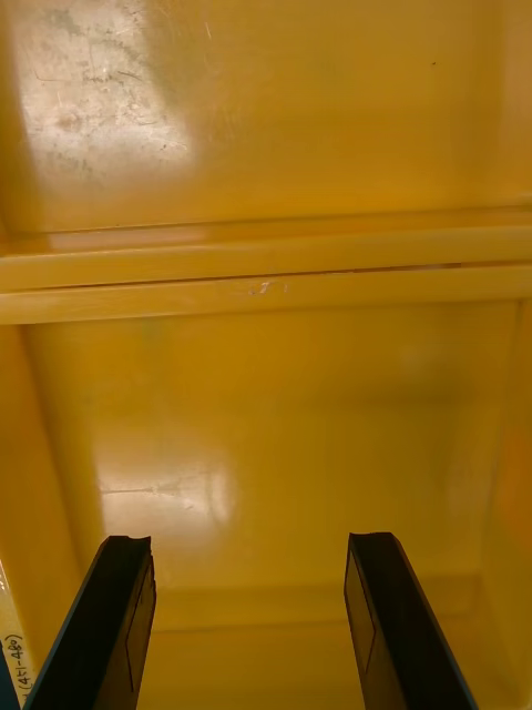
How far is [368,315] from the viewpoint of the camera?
0.853 ft

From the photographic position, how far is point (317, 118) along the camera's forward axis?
0.227 meters

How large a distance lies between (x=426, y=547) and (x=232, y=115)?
31.5 cm

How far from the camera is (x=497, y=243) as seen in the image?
185 millimetres

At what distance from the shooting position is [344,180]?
23.6cm

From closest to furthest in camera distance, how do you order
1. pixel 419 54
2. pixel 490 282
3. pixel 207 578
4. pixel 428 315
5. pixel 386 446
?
pixel 490 282, pixel 419 54, pixel 428 315, pixel 386 446, pixel 207 578

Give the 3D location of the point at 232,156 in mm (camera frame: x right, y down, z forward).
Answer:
(-12, -100, 232)

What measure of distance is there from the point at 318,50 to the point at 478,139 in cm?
9.6

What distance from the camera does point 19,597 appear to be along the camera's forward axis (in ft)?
0.836

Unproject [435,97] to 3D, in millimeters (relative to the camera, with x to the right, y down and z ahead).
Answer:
(93, -128, 224)

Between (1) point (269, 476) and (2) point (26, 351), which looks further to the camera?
(1) point (269, 476)

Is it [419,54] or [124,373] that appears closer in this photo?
[419,54]

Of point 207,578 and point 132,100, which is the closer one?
point 132,100

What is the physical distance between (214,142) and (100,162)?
0.205 feet

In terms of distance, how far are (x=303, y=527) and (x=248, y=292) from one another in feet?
0.649

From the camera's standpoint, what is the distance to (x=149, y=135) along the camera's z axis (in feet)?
0.750

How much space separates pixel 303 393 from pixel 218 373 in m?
0.055

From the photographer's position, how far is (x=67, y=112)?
225mm

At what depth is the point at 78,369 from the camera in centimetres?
27.1

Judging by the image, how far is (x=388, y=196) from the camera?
23.9cm

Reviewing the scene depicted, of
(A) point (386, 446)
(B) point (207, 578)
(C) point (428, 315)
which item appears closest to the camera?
(C) point (428, 315)

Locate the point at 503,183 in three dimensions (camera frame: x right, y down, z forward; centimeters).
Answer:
(13.7, -8.9, 23.8)

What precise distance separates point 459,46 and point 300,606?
0.378m
